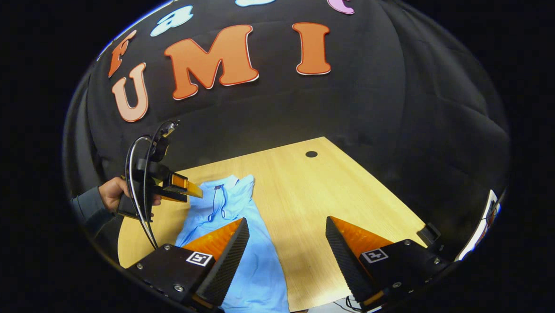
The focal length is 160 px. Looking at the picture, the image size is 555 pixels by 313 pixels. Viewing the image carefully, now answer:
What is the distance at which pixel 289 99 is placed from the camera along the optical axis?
1.879 feet

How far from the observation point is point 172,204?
17.28 inches

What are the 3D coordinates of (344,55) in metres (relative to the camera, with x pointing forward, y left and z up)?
(0.449, -0.274, 0.479)

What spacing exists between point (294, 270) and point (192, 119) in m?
0.656

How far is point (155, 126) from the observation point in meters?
0.498

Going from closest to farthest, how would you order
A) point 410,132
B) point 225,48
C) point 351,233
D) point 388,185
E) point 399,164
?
1. point 351,233
2. point 225,48
3. point 410,132
4. point 399,164
5. point 388,185

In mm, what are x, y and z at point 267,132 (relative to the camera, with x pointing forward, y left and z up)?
(662, 43, 118)

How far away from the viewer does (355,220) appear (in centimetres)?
30.2

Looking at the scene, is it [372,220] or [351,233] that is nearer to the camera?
[351,233]

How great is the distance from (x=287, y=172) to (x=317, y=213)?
0.222 meters

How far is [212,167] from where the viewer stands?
0.656 metres

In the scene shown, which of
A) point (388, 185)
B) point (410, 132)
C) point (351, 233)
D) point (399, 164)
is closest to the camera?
point (351, 233)

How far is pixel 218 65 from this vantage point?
412 mm

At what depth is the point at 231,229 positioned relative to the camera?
0.118 metres

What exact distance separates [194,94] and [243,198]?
45.7cm

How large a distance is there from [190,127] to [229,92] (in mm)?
234

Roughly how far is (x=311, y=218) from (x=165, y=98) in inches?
27.10

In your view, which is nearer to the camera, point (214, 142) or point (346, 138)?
point (214, 142)

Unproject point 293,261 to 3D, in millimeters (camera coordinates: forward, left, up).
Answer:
(246, -30, -249)

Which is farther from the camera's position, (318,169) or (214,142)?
(214,142)

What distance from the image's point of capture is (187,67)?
0.379 m

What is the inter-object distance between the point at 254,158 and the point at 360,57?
2.345ft

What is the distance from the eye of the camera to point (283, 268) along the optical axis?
9.10 inches
